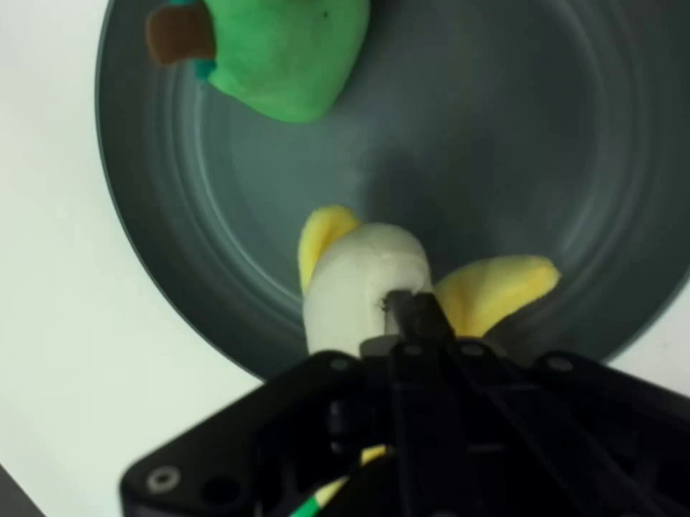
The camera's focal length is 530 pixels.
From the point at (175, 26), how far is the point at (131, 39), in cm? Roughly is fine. The straight-line distance between the point at (175, 26) and the point at (131, 39) is 10 cm.
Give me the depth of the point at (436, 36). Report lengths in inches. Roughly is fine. The point at (436, 36) sits 8 in from the camera.
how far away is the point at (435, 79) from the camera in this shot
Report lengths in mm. The point at (435, 79) sits 221 mm from the camera.
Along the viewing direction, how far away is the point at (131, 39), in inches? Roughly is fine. Along the camera's viewing axis, the point at (131, 39) is 9 in out.
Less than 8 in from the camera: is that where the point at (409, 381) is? yep
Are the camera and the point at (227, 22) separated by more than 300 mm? nope
